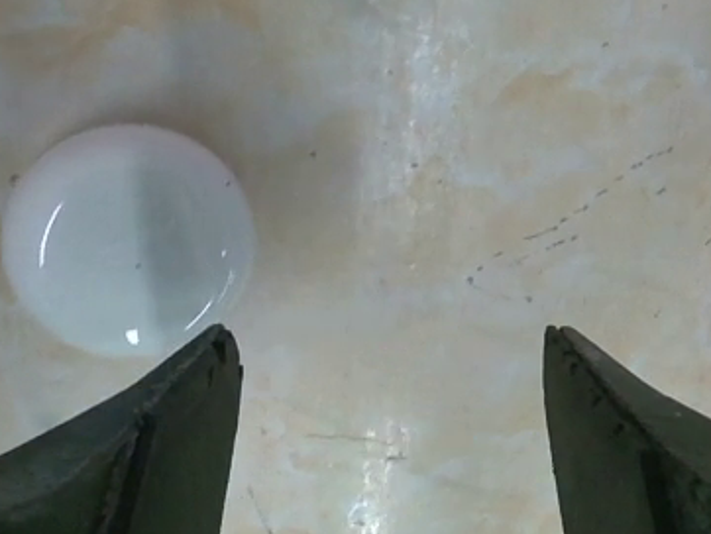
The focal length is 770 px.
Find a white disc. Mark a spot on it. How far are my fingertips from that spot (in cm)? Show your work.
Where the fingertips would meet: pixel (394, 347), depth ≈ 14.9 cm
White disc: pixel (128, 226), depth ≈ 16.8 cm
Ahead = object depth - fingertip depth = 16.8 - 14.9 = 1.9 cm
Right of the fingertips ≈ -5.8 cm
Down from the fingertips ≈ -2.4 cm
Total distance = sqrt(ahead^2 + right^2 + down^2) = sqrt(1.9^2 + (-5.8)^2 + (-2.4)^2) = 6.6 cm
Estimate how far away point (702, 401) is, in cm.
26.3
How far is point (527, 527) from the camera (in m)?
0.26
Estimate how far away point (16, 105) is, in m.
0.15
